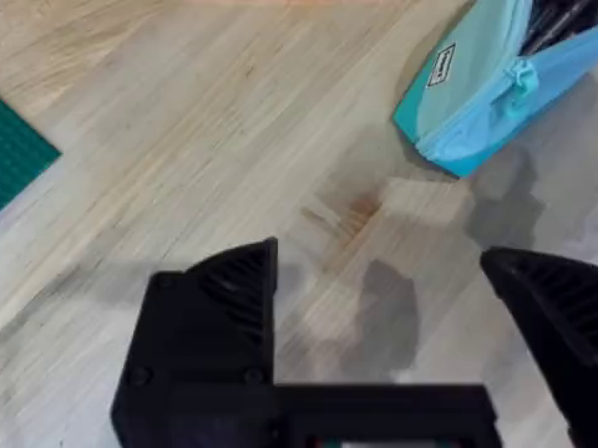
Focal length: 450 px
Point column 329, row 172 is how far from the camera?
Roughly 35cm.
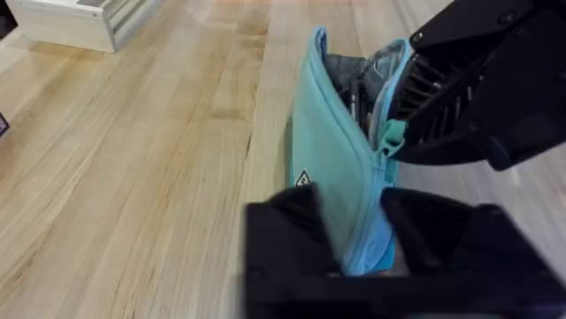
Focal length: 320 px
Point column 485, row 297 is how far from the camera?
Roughly 9cm.
